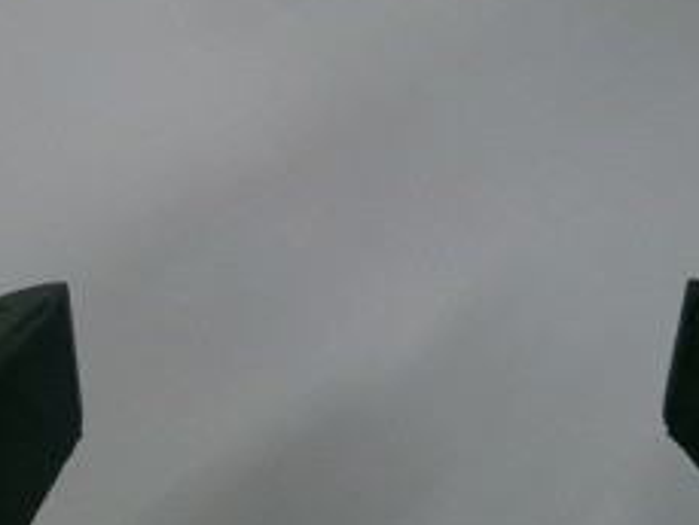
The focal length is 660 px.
| lens-to-surface at <477, 166> distance (cm) | 18 |
| the surface at <65, 233> z-depth (cm) | 17 |
| depth of the surface at <444, 419> (cm) | 14 |
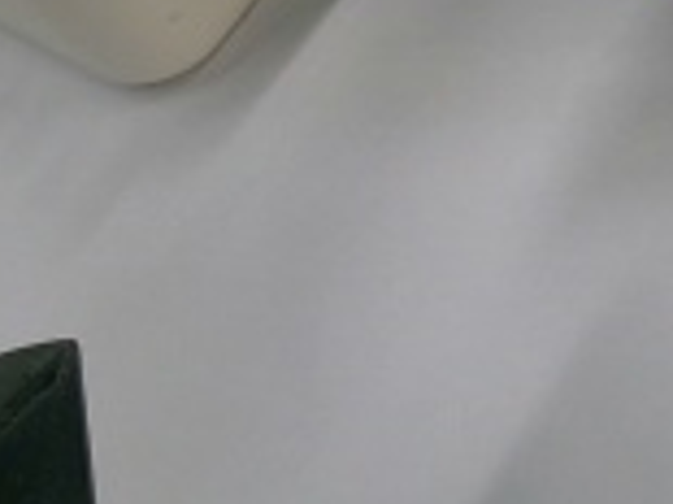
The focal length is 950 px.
| lens-to-surface at <523, 63> distance (cm) | 21 |
| the surface at <280, 102> z-depth (cm) | 22 |
| depth of the surface at <601, 219> (cm) | 18 |
